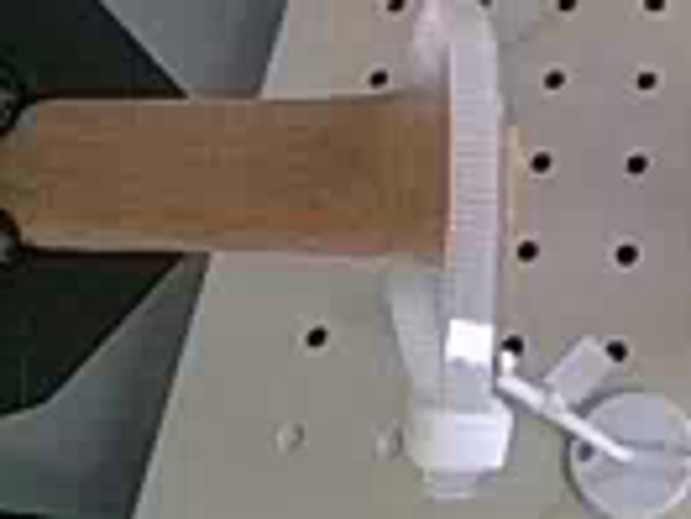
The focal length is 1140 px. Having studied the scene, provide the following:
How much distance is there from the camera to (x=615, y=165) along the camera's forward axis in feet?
1.068

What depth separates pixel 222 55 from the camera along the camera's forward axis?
1.423 feet

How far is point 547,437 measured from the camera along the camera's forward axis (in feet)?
0.986

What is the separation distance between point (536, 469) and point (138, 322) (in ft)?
0.514

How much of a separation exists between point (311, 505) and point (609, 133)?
133 mm

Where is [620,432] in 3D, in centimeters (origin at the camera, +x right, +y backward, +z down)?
(7.1, -29.1, 4.5)

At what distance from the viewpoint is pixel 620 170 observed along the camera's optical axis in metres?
0.325

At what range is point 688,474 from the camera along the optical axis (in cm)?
28.0

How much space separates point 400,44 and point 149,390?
5.30 inches

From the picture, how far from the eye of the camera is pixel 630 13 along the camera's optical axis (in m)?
0.345

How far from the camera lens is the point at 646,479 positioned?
28.3cm

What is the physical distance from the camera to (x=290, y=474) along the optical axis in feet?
1.060

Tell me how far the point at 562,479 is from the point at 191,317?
0.147 metres

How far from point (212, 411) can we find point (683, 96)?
16.2 centimetres

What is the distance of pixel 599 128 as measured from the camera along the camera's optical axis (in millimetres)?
332

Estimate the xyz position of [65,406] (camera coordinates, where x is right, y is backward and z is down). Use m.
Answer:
(-0.084, -0.397, 0.045)

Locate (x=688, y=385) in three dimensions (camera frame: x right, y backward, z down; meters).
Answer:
(0.090, -0.292, 0.034)
